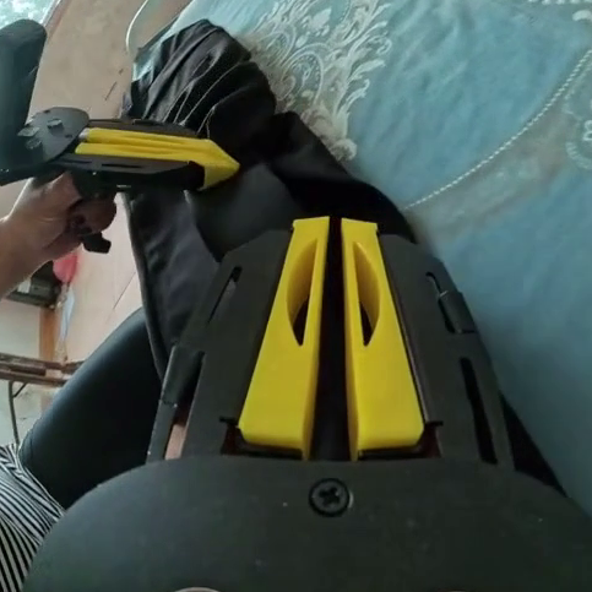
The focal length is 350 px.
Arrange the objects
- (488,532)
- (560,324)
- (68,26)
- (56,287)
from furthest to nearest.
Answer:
(56,287) > (68,26) > (560,324) > (488,532)

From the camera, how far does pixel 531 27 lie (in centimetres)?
19.8

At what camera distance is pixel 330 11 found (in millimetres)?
381

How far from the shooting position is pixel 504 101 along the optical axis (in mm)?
218

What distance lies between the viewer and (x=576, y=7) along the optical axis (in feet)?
0.543

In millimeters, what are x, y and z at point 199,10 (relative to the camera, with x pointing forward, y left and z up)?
(751, 304, 790)

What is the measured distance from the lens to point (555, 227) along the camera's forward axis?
0.622ft

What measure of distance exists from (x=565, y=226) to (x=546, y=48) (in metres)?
0.163

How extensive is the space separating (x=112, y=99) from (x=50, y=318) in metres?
2.834

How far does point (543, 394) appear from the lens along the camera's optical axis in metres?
0.185

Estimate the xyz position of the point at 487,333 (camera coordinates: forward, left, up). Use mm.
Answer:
(217, -131, -30)

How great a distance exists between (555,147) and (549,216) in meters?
0.055

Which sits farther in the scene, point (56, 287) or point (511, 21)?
point (56, 287)

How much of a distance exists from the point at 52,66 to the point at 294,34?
145.51 inches

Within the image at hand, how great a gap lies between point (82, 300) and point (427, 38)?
384.6 cm

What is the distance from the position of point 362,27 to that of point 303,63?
0.097 meters

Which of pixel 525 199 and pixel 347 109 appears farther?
pixel 347 109

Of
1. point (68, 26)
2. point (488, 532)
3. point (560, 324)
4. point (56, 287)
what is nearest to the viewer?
point (488, 532)

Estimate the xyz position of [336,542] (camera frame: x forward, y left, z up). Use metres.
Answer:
(0.048, -0.005, -0.039)

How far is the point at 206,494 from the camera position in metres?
0.054

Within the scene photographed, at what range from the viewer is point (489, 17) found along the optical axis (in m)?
0.226

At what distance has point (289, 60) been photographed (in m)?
0.420

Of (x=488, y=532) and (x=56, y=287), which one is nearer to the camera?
(x=488, y=532)
